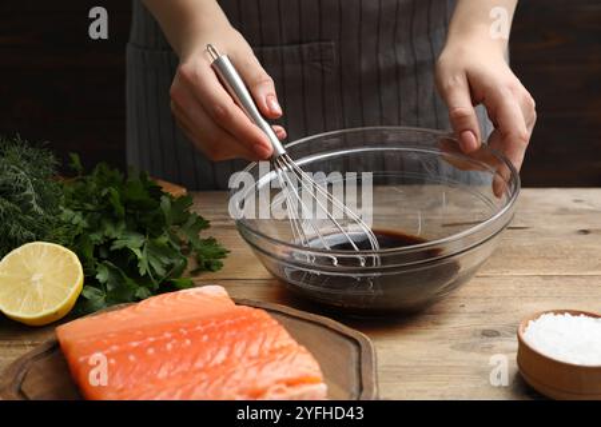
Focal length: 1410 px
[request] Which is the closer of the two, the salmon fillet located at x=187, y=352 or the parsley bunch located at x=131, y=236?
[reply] The salmon fillet is nearer the lens.
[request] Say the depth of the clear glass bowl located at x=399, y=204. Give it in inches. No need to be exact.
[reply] It's roughly 49 inches from the lens.
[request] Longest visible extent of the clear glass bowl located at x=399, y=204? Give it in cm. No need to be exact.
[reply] around 23 centimetres
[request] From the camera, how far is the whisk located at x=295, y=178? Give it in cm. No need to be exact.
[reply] It's roughly 124 centimetres from the lens.
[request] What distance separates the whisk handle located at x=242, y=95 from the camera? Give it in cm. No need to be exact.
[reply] 115 centimetres or so.
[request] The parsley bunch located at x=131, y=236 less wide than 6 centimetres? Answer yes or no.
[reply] no
